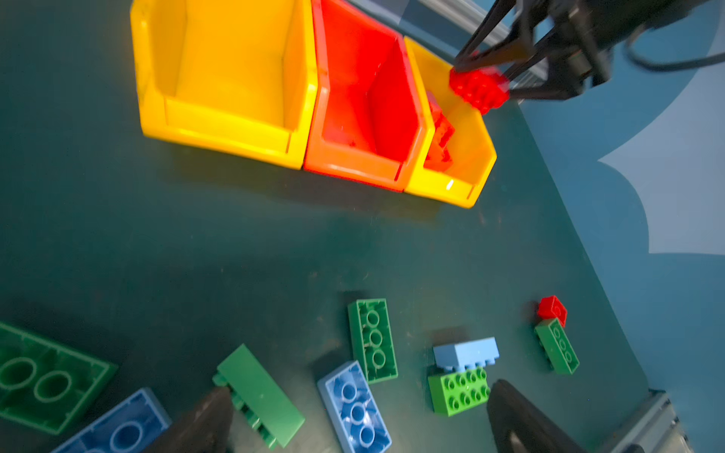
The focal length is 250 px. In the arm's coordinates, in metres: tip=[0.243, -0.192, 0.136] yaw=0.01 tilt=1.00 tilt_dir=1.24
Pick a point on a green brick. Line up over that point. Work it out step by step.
Green brick: at (374, 351)
Where the gripper would land: (278, 387)
Error right in the image: about 0.072 m
Error up in the image: about 0.024 m
Image right, in the arm's axes = (cos(yaw), sin(yaw)) = (cos(0.01), sin(0.01)) = (1.000, 0.010)
Image up, in the arm's axes = (-sin(yaw), cos(yaw)) = (-0.010, 1.000)
Move = error right * image right + error up * image up = 0.072 * (1.000, 0.010) + 0.024 * (-0.010, 1.000) = (0.072, 0.025) m
Goal = tip + move = (0.243, -0.192) + (0.072, 0.025) = (0.315, -0.167) m
Distance to move = sqrt(0.072^2 + 0.025^2) = 0.076 m
Lined up already (within 0.02 m)? 0.076 >= 0.02, so no
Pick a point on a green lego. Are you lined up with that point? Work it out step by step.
Green lego: at (273, 416)
Where the gripper would land: (278, 387)
Error right in the image: about -0.008 m
Error up in the image: about -0.014 m
Image right, in the arm's axes = (cos(yaw), sin(yaw)) = (cos(0.01), sin(0.01)) = (1.000, 0.010)
Image up, in the arm's axes = (-sin(yaw), cos(yaw)) = (-0.010, 1.000)
Move = error right * image right + error up * image up = -0.008 * (1.000, 0.010) + (-0.014) * (-0.010, 1.000) = (-0.008, -0.014) m
Goal = tip + move = (0.243, -0.192) + (-0.008, -0.014) = (0.235, -0.206) m
Distance to move = sqrt((-0.008)^2 + (-0.014)^2) = 0.016 m
Lined up (within 0.02 m)? 0.016 < 0.02, so yes
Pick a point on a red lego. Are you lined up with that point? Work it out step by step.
Red lego: at (552, 308)
Where the gripper would land: (278, 387)
Error right in the image: about 0.383 m
Error up in the image: about 0.090 m
Image right, in the arm's axes = (cos(yaw), sin(yaw)) = (cos(0.01), sin(0.01)) = (1.000, 0.010)
Image up, in the arm's axes = (-sin(yaw), cos(yaw)) = (-0.010, 1.000)
Move = error right * image right + error up * image up = 0.383 * (1.000, 0.010) + 0.090 * (-0.010, 1.000) = (0.382, 0.094) m
Goal = tip + move = (0.243, -0.192) + (0.382, 0.094) = (0.625, -0.098) m
Distance to move = sqrt(0.382^2 + 0.094^2) = 0.393 m
Lined up (within 0.02 m)? 0.393 >= 0.02, so no
